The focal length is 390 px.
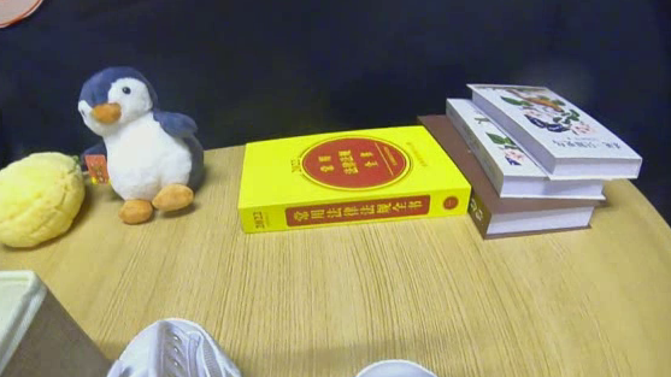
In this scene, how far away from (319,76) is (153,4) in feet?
1.074

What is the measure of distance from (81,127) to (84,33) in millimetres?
248

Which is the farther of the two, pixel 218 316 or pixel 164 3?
pixel 164 3

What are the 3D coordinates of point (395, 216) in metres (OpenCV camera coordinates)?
(0.069, 0.033, 0.445)

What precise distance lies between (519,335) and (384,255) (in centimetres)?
16.6

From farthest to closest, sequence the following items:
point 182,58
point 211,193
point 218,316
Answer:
point 182,58 > point 211,193 > point 218,316

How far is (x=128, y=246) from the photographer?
42.1 centimetres

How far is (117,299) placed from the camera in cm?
34.2

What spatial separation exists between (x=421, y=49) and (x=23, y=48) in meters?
0.775

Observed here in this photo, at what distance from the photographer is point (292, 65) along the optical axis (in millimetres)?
673

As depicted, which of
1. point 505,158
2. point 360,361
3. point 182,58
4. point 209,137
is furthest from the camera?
point 209,137

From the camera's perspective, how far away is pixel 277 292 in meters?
0.355

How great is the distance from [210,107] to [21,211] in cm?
41.8

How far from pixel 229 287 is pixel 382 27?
550 mm

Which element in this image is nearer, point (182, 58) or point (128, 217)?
point (128, 217)

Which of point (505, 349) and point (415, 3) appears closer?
point (505, 349)

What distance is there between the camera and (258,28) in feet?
2.070

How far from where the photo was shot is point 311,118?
2.404ft

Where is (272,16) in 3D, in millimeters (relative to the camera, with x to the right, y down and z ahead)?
(-78, -340, 620)

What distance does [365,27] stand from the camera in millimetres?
640

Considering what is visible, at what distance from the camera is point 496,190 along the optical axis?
0.431m

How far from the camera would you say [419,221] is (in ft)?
1.469

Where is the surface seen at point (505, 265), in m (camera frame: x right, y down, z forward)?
(0.183, 0.079, 0.380)
